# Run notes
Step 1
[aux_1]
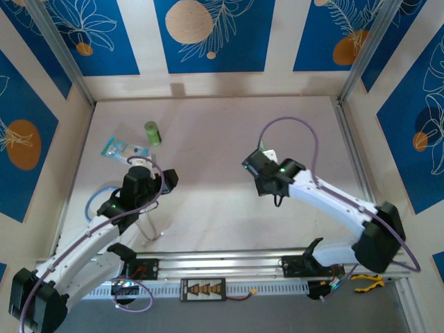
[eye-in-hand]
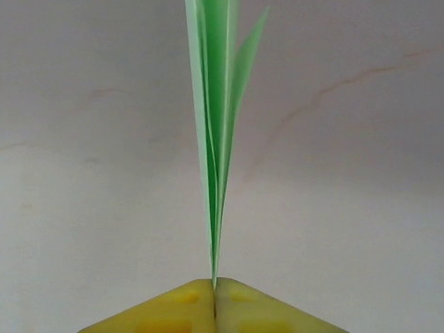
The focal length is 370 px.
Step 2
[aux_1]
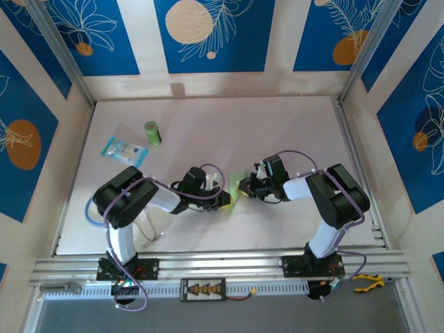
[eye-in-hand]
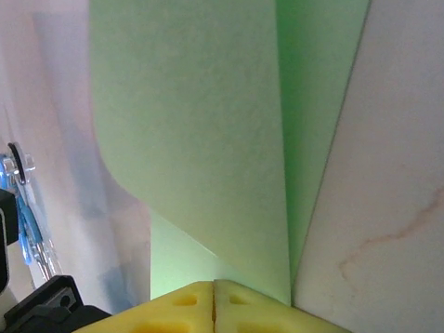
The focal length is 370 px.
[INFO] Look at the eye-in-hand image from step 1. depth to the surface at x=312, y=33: 10 inches
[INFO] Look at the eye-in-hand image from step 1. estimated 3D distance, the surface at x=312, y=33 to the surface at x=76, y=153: 7 inches
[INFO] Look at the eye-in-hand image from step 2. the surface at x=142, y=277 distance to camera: 6 inches
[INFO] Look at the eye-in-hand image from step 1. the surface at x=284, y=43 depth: 9 inches
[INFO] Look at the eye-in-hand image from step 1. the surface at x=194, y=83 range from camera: 9 inches
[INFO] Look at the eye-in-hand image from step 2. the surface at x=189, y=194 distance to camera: 4 inches
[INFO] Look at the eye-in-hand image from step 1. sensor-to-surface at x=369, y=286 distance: 10 inches
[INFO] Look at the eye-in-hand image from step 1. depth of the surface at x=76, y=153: 8 inches
